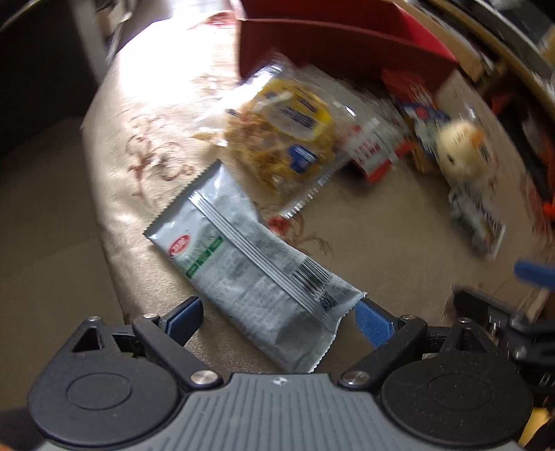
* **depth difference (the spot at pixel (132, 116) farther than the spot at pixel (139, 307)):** 46 millimeters
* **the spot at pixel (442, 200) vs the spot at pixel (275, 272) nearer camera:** the spot at pixel (275, 272)
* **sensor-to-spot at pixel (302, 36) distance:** 174 millimeters
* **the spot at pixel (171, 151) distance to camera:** 183 millimeters
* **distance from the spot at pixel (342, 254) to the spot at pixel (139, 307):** 142 millimeters
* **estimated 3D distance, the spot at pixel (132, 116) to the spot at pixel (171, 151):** 67 millimeters
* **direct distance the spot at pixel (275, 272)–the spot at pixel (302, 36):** 201 millimeters
